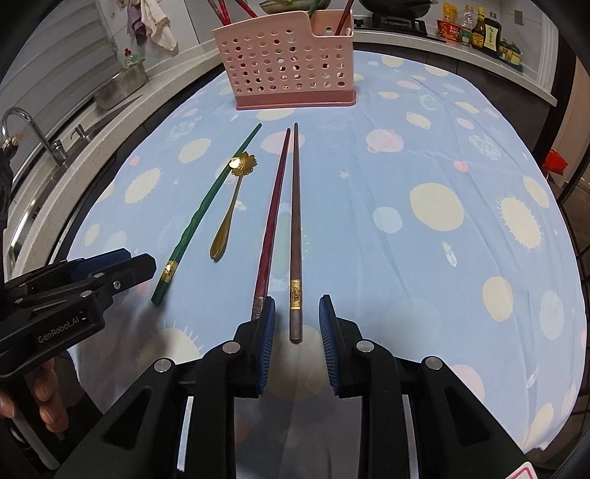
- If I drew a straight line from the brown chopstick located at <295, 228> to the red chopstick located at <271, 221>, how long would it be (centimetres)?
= 2.1
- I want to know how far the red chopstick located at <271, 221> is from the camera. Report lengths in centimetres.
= 17.7
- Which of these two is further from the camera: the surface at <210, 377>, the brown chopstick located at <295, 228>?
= brown chopstick located at <295, 228>
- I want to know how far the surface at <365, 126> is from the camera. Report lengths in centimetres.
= 23.1
